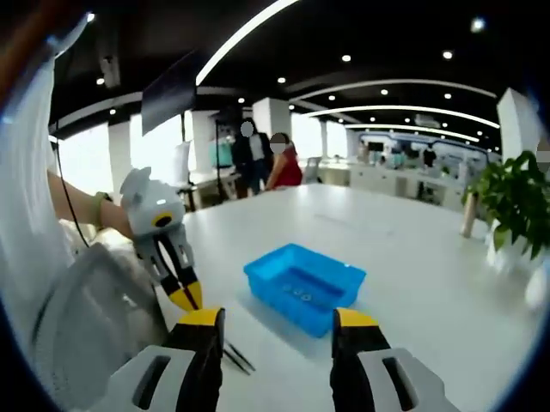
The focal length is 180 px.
pixel (x=339, y=74) distance to camera - 241 cm
closer one (pixel (x=205, y=327), pixel (x=270, y=155)) - pixel (x=205, y=327)
farther item, pixel (x=189, y=90) vs pixel (x=279, y=130) - pixel (x=279, y=130)
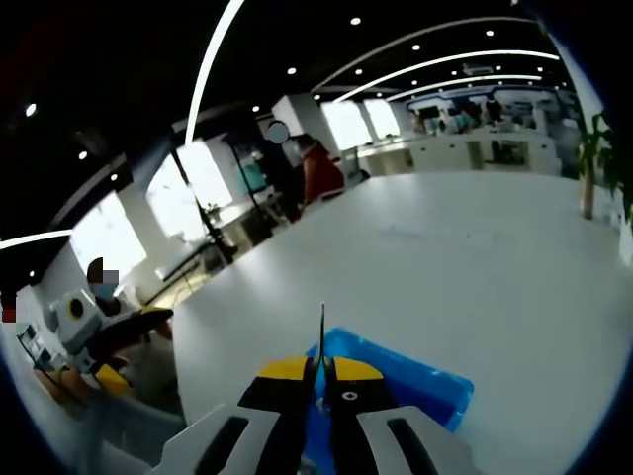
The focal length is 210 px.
pixel (x=215, y=328) distance to camera - 41 cm
closer one (pixel (x=244, y=238), pixel (x=299, y=360)) - pixel (x=299, y=360)
farther item, pixel (x=469, y=225) vs pixel (x=354, y=97) - pixel (x=354, y=97)
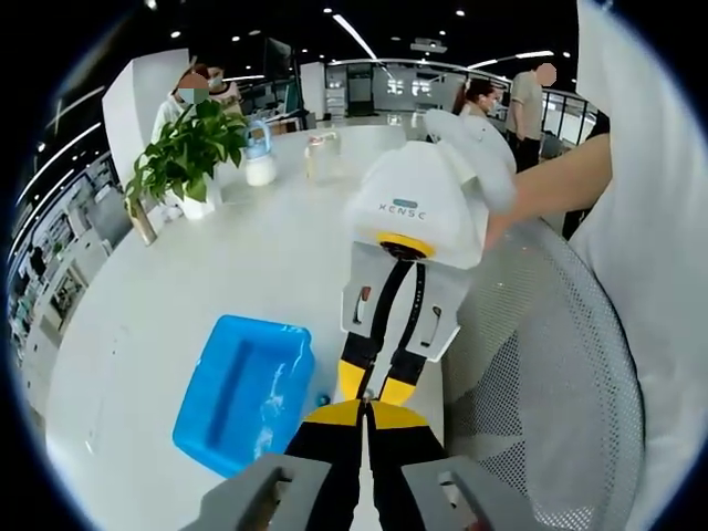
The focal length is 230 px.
pixel (x=449, y=426) distance to camera - 22 cm
closer one (pixel (x=210, y=436), pixel (x=384, y=300)) - pixel (x=384, y=300)
farther item, pixel (x=321, y=273) vs pixel (x=456, y=387) - pixel (x=321, y=273)
